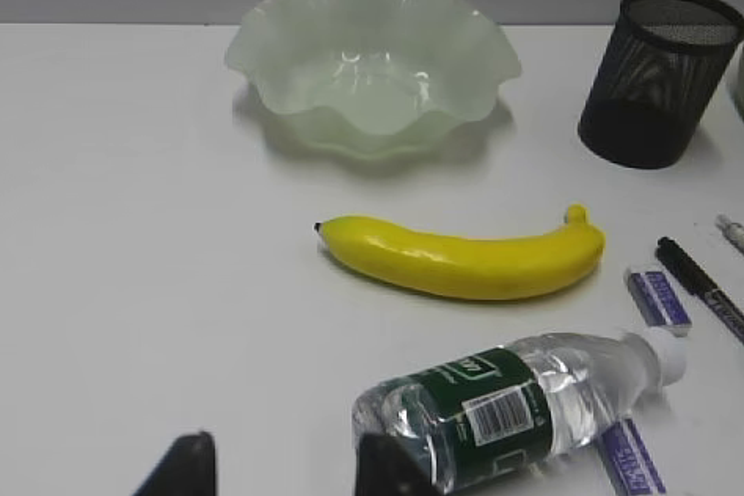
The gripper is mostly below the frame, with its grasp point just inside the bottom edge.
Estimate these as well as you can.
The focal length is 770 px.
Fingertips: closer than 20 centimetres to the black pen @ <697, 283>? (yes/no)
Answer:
No
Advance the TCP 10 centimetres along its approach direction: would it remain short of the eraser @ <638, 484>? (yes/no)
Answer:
Yes
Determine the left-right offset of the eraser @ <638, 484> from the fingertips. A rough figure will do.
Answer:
Right: 18 centimetres
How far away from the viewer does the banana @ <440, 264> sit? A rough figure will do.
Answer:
Approximately 46 centimetres
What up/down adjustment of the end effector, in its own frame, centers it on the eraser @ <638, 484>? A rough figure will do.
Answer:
Down: 16 centimetres
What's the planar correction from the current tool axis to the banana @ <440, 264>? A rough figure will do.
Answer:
Right: 10 centimetres and down: 8 centimetres
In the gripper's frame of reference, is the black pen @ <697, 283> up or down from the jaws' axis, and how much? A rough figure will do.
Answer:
Down: 10 centimetres
